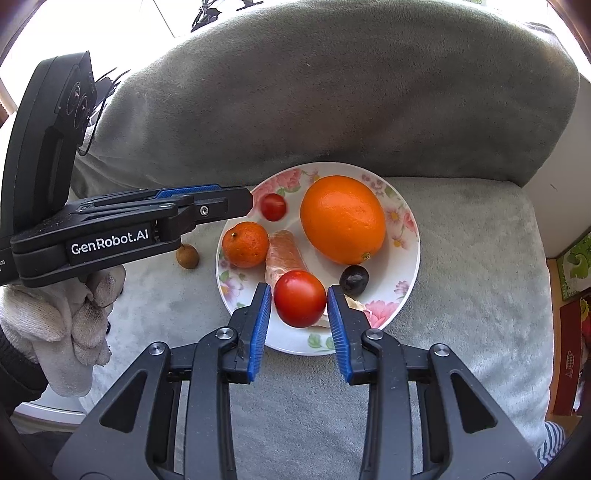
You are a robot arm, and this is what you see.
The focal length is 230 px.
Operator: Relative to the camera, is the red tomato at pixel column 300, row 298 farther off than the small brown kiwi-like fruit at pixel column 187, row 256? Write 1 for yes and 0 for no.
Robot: 0
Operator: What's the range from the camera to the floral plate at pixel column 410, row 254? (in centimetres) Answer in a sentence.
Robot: It's 16.1cm away.
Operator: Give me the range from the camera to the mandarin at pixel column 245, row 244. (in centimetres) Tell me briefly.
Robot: Roughly 17.9cm from the viewpoint.
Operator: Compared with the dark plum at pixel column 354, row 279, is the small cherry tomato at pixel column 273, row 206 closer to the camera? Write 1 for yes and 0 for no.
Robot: 0
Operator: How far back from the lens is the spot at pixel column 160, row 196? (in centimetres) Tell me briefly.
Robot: About 13.6cm.
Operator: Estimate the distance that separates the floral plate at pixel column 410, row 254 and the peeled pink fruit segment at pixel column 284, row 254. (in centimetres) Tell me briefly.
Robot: approx 10.6cm
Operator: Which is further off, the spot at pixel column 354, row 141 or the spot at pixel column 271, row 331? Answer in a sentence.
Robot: The spot at pixel column 354, row 141 is further away.
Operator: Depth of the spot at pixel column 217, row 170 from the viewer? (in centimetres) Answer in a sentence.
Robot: It's roughly 26.3cm from the lens.
